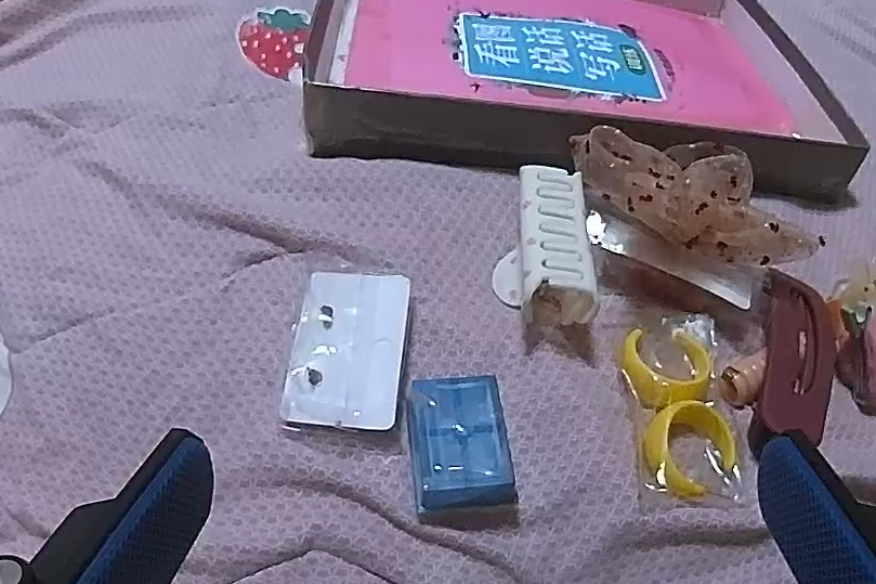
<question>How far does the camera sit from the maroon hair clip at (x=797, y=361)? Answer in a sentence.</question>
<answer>From where the picture was taken, the maroon hair clip at (x=797, y=361) is about 24.9 cm away.</answer>
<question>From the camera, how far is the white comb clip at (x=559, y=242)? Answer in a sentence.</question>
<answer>The white comb clip at (x=559, y=242) has a depth from the camera of 25.1 cm.</answer>
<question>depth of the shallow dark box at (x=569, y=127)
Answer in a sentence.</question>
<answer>The shallow dark box at (x=569, y=127) sits 29.9 cm from the camera.</answer>
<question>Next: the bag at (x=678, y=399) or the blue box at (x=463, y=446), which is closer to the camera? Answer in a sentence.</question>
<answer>The bag at (x=678, y=399) and the blue box at (x=463, y=446) differ in depth, and the closer of them is the blue box.</answer>
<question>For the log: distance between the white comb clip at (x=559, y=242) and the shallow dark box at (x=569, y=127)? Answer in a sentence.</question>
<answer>A straight line from the white comb clip at (x=559, y=242) to the shallow dark box at (x=569, y=127) would be 7.3 cm long.</answer>
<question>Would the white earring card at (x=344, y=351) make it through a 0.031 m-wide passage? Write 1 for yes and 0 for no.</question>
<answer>0</answer>
